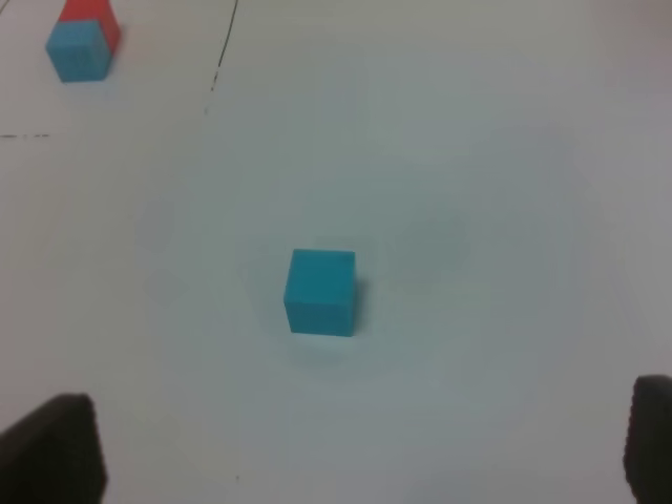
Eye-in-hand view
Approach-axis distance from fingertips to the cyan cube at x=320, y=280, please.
10.0 inches more.
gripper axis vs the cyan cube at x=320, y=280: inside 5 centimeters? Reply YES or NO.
NO
